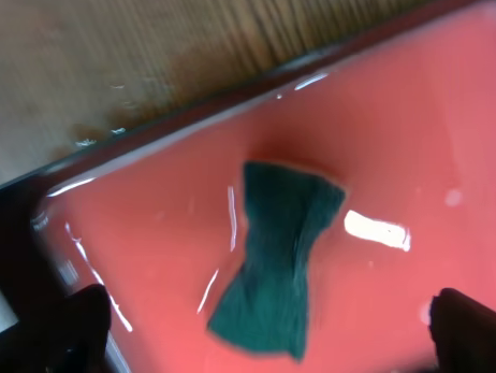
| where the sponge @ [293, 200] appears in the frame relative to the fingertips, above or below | above |
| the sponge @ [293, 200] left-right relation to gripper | right |
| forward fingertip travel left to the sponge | 6.2 cm |
